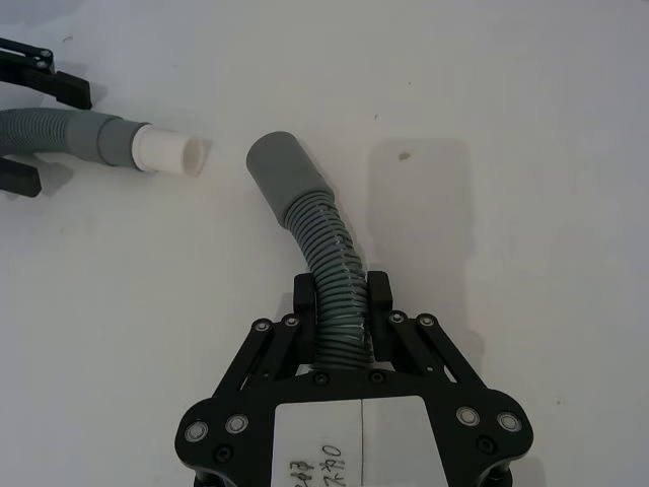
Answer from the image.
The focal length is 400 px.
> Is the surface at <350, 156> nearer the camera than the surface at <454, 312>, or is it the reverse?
the surface at <454, 312>
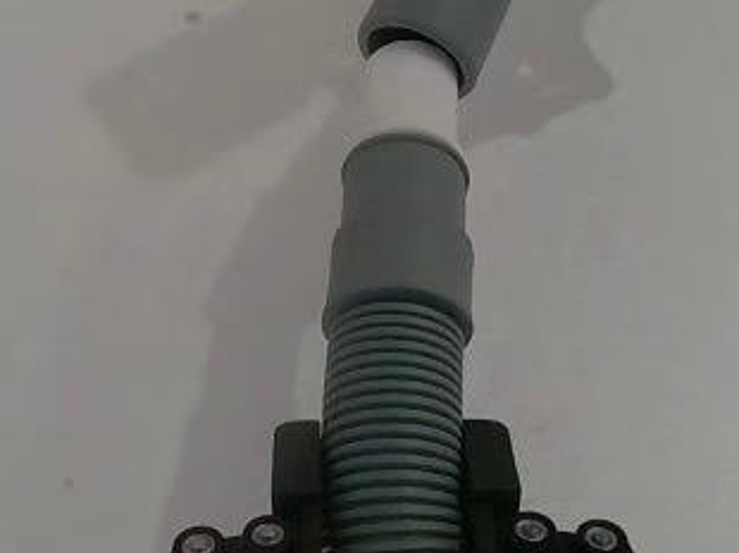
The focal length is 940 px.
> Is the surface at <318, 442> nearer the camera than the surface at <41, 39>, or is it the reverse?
the surface at <318, 442>
